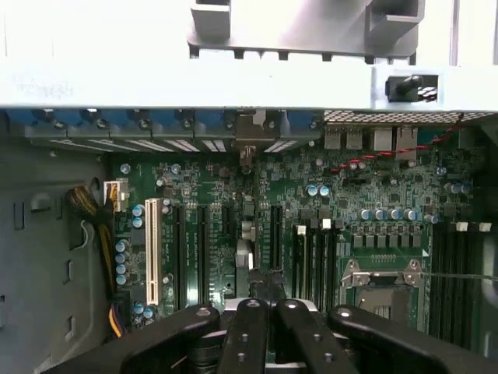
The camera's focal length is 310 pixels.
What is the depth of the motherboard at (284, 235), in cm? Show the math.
True span ≈ 27.8 cm
Opposite edges: (114, 234), (433, 236)
Span in the image = √((433 − 114)² + (236 − 234)²) = 319 px
Depth = focal length × true span / span in the image = 310 × 27.8 / 319 = 27.0 cm
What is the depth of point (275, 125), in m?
0.150
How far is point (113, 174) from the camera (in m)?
0.256
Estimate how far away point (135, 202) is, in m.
0.256
